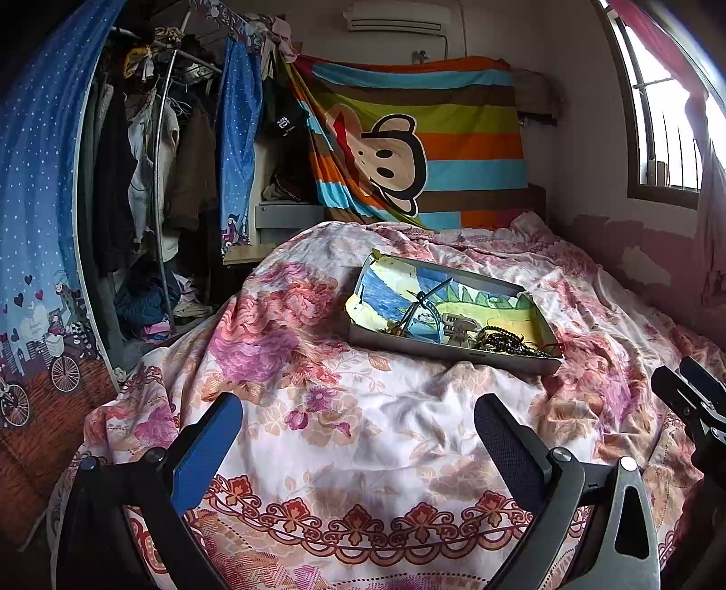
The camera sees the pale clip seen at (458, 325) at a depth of 39 centimeters.
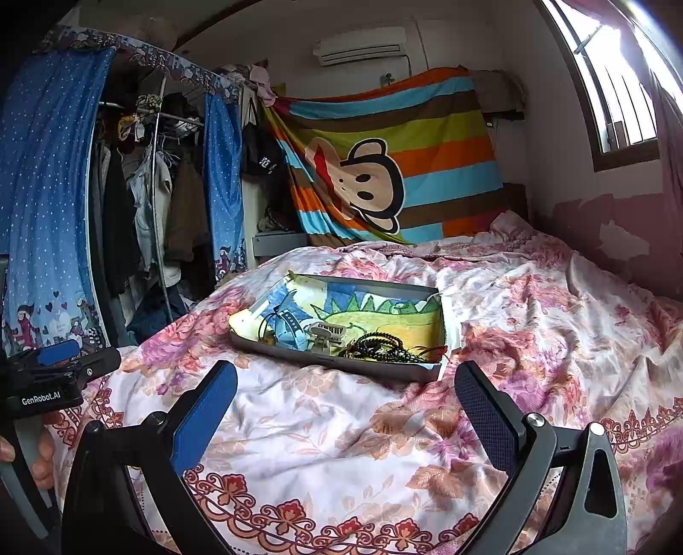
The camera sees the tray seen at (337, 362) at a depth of 37 centimeters.
